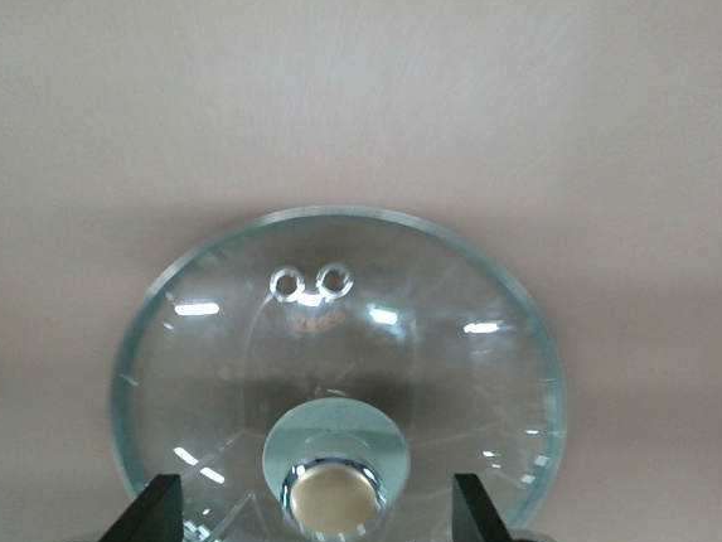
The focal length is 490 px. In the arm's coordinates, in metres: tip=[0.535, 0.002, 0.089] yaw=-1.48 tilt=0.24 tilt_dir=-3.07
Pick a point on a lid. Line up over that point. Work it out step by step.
Lid: pixel (333, 359)
Going straight down, the gripper lands at: (329, 362)
Error right in the image: about 0.002 m
Error up in the image: about 0.002 m
Image right, in the arm's axes = (cos(yaw), sin(yaw)) = (cos(-1.48), sin(-1.48)) = (0.091, -0.996)
Image up, in the arm's axes = (-sin(yaw), cos(yaw)) = (0.996, 0.091)
Move = error right * image right + error up * image up = 0.002 * (0.091, -0.996) + 0.002 * (0.996, 0.091) = (0.002, -0.002) m
Target = tip + move = (0.535, 0.002) + (0.002, -0.002) = (0.537, 0.000) m
Length of the move = sqrt(0.002^2 + (-0.002)^2) = 0.003 m
Already lined up (within 0.02 m)? 0.003 < 0.02, so yes
